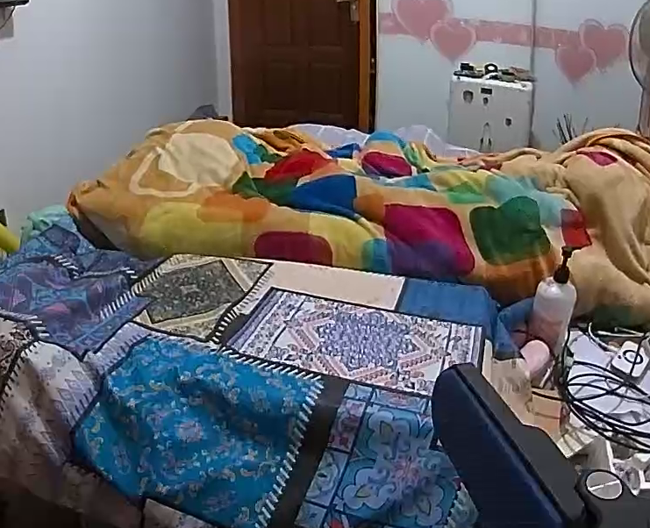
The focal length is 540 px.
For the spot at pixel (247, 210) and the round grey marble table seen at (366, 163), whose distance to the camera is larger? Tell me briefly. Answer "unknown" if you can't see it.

unknown

I'm wondering how far the spot at pixel (349, 338) is from the bright blanket seen at (356, 206). Give it in cm. Answer in a sentence. Answer "unknown" if you can't see it.

Going straight from the bright blanket seen at (356, 206) to the spot at pixel (349, 338) covers 35.7 cm.

Guess how far the white bottle is from the lens. Give it in cm. Answer in a sentence. Answer "unknown" if you can't see it.

The distance between the lens and the white bottle is 81.3 cm.

